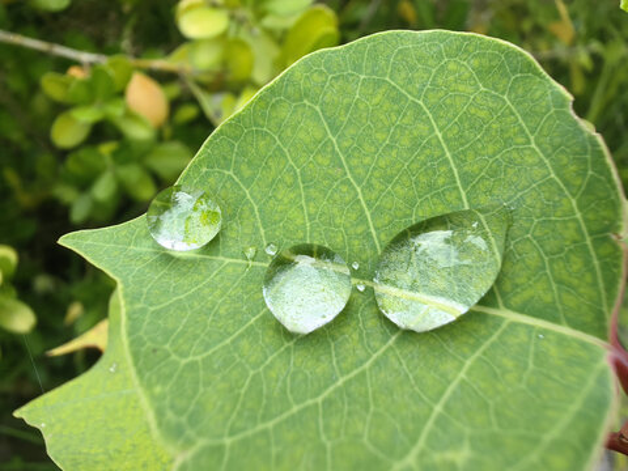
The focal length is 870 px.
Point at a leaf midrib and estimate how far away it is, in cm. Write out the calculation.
Location: (370, 284)
Edge pixels: (60, 241), (610, 347)
Size in the image = sqrt((610 - 60)**2 + (347 - 241)**2) = 560 px
Actual size ~ 4.7 cm
Distance = focal length * actual size / size in the image = 870 * 4.7 / 560 = 7.3 cm
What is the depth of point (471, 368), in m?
0.07
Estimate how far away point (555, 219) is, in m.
0.07
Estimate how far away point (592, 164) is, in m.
0.07
